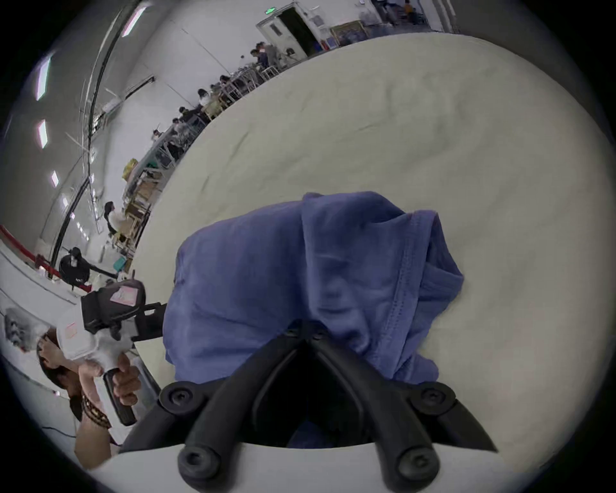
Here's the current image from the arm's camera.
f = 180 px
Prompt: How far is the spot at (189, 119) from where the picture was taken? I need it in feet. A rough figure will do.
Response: 13 feet.

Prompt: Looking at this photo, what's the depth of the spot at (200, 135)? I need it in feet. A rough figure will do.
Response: 3 feet.

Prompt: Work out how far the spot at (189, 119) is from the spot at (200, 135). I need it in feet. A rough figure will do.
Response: 16 feet.

